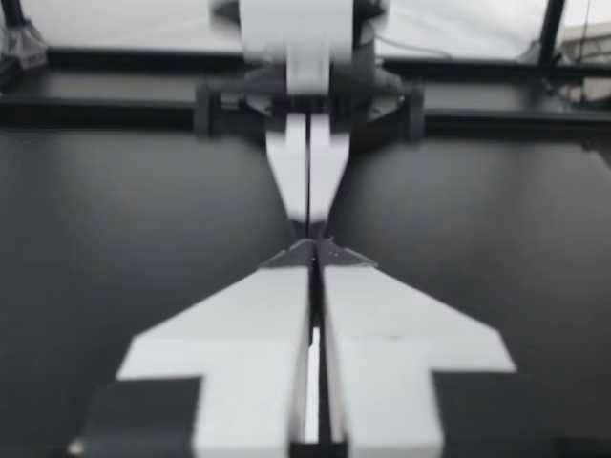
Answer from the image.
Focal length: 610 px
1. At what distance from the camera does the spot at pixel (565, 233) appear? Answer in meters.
0.557 meters
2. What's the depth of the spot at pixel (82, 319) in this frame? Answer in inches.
18.2 inches
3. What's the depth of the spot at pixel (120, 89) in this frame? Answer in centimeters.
78.6 centimeters
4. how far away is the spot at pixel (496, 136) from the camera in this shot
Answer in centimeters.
69.8 centimeters
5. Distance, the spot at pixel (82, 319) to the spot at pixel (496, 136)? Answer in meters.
0.480 meters
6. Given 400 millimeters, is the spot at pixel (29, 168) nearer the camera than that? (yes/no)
No
